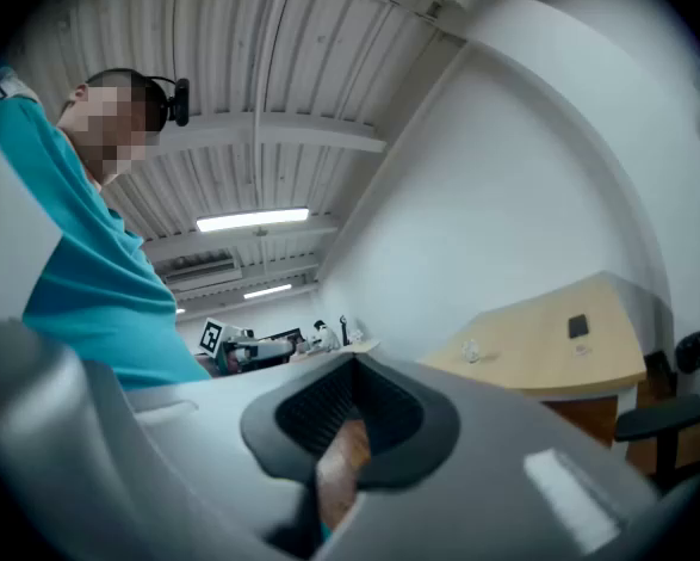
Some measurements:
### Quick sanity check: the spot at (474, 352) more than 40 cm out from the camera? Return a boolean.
true

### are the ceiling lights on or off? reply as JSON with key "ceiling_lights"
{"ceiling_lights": "on"}

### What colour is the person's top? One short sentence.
The person's top is teal blue.

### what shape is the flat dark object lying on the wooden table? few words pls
Rectangular, rounded corners

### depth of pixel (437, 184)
141 cm

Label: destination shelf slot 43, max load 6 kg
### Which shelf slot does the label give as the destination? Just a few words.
Slot 43

